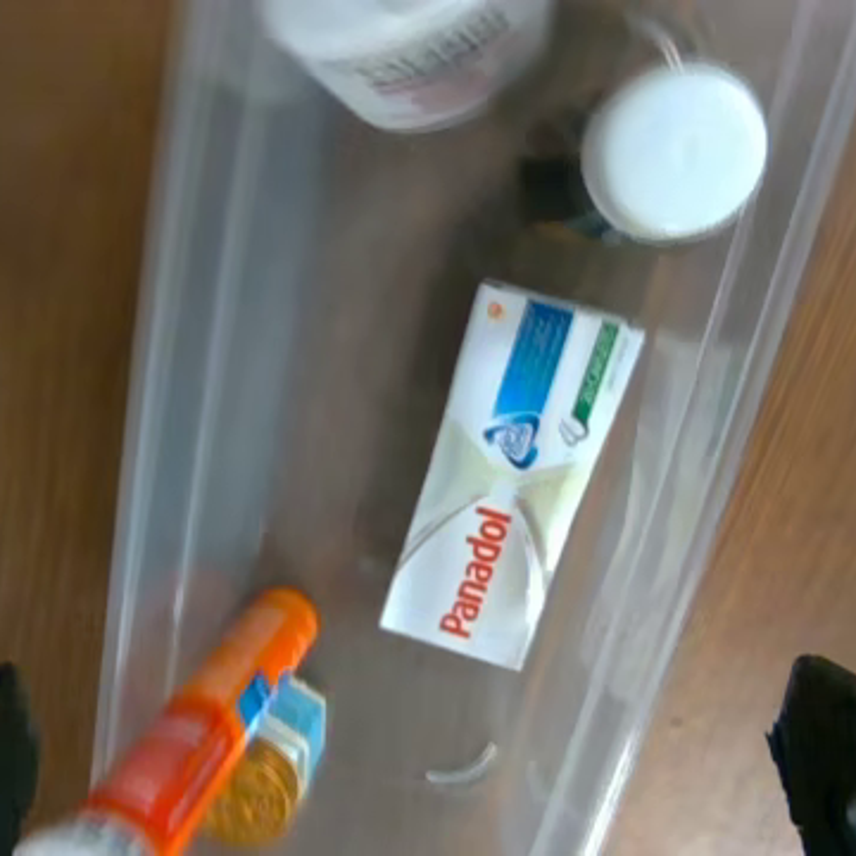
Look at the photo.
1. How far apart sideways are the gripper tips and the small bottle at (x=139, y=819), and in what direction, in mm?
64 millimetres to the left to line up with the small bottle at (x=139, y=819).
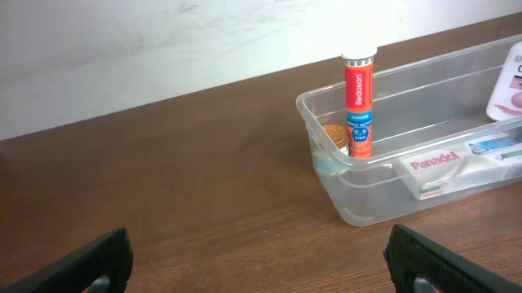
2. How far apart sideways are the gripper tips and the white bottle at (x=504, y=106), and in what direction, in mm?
303 millimetres to the right to line up with the white bottle at (x=504, y=106).
